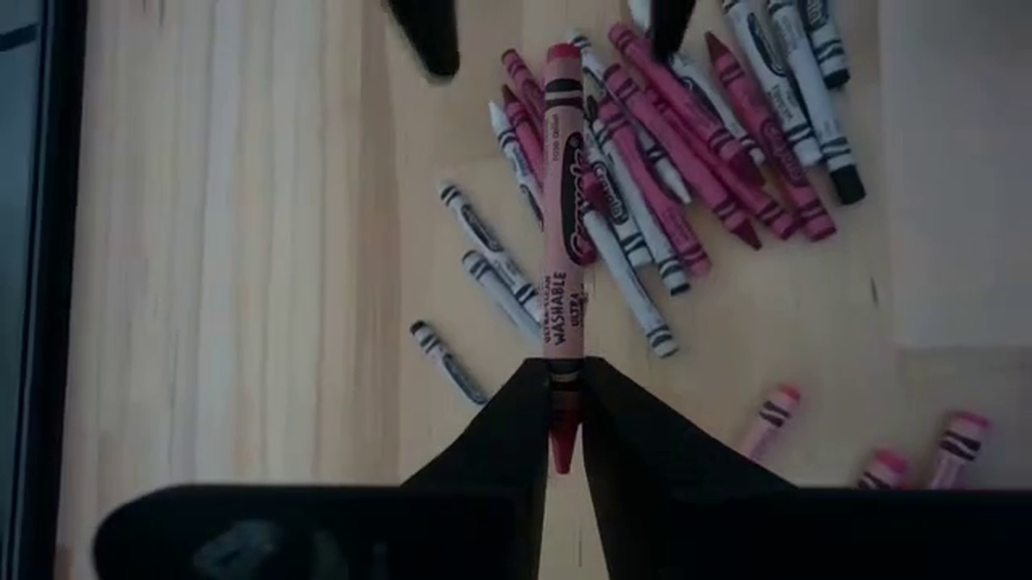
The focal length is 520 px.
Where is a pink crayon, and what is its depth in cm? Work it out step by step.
Pixel: (747, 95)
Edges: (714, 36), (823, 239)
Apparent span = √((823 − 714)² + (239 − 36)²) = 230 px
True span ≈ 8.8 cm
Depth = focal length × true span ÷ apparent span = 520 × 8.8 ÷ 230 = 19.9 cm
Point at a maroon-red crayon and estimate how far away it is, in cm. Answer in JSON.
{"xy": [532, 95], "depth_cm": 22.7}
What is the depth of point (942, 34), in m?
0.178
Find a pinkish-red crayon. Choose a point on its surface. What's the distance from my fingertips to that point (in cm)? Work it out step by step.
Where the fingertips would meet: pixel (568, 385), depth ≈ 11.0 cm
Pinkish-red crayon: pixel (618, 131), depth ≈ 20.8 cm
Forward = object depth − fingertip depth = 20.8 − 11.0 = 9.8 cm
Right of the fingertips ≈ 2.9 cm
Down from the fingertips ≈ -8.4 cm
Total distance = √(forward² + right² + down²) = √(9.8² + 2.9² + (-8.4)²) = 13.2 cm
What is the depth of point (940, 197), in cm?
17.5
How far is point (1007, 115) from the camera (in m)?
0.170
